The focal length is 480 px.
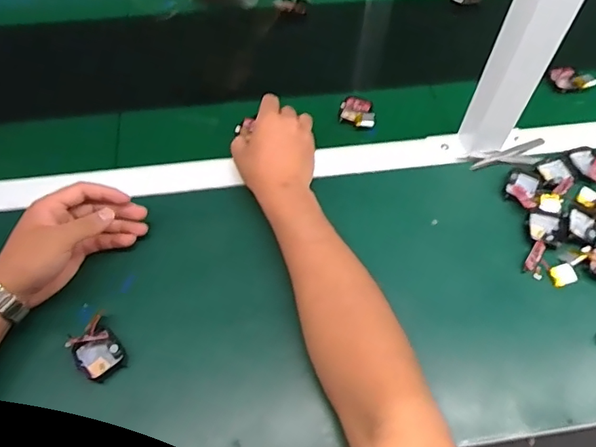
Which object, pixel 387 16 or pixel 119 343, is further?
pixel 387 16

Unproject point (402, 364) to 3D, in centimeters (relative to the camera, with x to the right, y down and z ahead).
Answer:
(7.9, 10.6, 36.3)

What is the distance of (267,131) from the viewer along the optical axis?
0.502 meters

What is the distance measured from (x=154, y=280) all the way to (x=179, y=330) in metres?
0.059

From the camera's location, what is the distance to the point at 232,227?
50.4 cm

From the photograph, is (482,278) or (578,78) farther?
(578,78)

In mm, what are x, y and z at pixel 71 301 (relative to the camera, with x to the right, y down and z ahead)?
(-218, 76, 464)

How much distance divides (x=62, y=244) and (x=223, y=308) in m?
0.156

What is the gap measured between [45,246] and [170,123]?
262 mm

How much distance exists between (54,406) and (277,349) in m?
0.197

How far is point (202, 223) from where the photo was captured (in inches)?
20.03

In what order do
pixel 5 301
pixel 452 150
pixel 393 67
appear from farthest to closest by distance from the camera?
pixel 393 67 > pixel 452 150 > pixel 5 301

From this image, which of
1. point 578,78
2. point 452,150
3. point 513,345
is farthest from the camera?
point 578,78

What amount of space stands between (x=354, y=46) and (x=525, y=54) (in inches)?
21.01

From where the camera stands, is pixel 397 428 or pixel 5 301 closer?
pixel 397 428

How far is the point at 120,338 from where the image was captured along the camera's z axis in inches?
17.55

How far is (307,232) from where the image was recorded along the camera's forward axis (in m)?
0.438

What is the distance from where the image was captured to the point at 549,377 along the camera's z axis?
1.439 feet

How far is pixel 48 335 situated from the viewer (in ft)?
1.460

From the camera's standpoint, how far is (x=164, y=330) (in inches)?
17.95

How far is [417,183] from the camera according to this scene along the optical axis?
0.550 metres

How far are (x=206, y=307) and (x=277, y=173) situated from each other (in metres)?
0.150

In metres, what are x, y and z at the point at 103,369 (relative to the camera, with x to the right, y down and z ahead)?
(-0.173, 0.130, 0.428)
